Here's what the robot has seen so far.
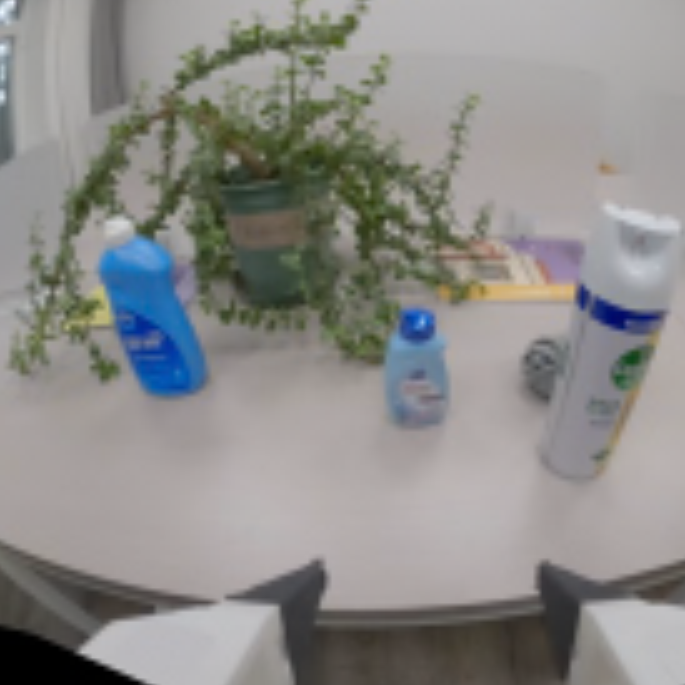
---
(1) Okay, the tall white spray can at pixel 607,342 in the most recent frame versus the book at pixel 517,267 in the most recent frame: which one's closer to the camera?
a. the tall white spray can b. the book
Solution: a
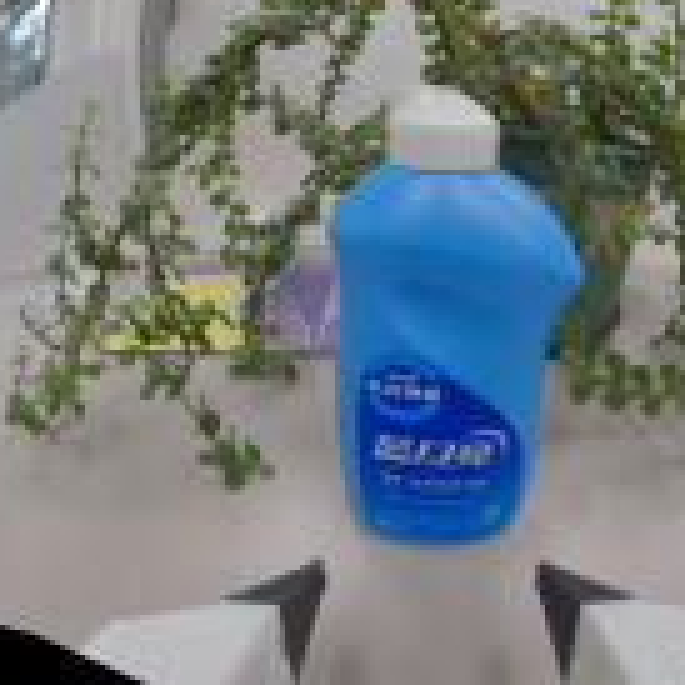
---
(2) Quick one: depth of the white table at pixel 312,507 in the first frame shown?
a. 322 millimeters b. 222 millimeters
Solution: a
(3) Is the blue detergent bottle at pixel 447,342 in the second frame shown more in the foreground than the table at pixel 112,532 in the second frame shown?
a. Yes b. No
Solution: a
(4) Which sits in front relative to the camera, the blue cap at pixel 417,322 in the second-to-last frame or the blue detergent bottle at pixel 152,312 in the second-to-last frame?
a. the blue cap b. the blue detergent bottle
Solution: a
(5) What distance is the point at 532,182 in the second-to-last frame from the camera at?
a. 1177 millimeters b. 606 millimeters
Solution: b
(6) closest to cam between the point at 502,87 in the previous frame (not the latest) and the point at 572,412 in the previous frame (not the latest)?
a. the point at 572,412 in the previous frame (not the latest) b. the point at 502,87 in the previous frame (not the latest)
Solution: a
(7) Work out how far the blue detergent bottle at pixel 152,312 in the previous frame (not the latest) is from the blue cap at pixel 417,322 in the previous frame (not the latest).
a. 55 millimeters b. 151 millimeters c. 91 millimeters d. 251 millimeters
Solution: d
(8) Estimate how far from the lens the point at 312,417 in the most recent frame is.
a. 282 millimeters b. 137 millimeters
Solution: a
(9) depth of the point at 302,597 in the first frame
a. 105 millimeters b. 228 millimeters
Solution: a
